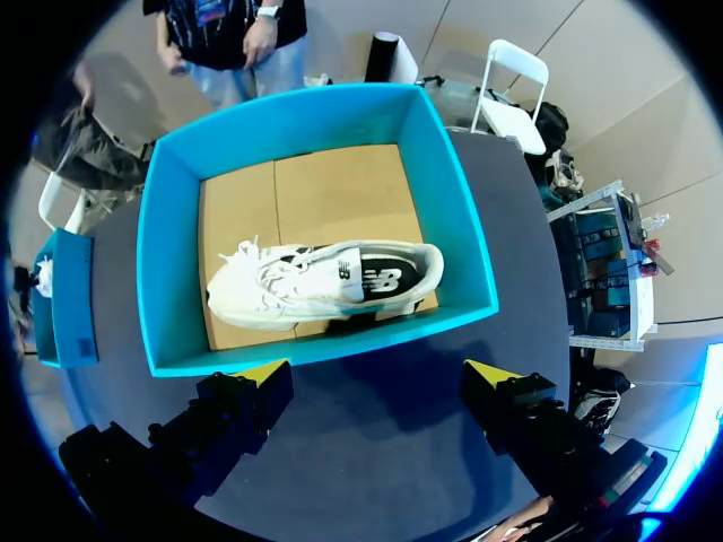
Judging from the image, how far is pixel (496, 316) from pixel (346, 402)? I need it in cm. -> 27.9 centimetres
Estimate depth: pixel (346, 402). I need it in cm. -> 31.2 centimetres
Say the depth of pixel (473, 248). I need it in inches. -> 9.1 inches
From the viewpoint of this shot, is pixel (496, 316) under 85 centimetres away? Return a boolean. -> True
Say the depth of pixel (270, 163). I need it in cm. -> 32.9 centimetres
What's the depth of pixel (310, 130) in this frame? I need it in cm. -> 28.9 centimetres
